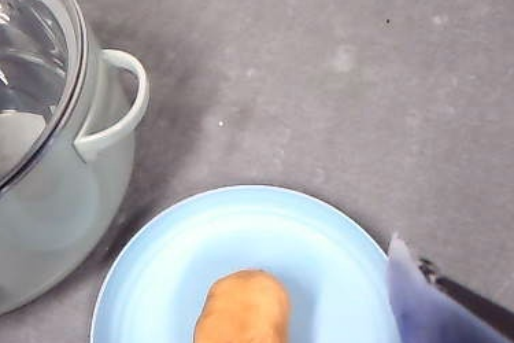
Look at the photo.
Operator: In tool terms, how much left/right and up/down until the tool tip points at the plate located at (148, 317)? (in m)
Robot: 0.024 to the left and 0.184 down
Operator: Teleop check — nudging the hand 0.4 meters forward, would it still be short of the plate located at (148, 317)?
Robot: No
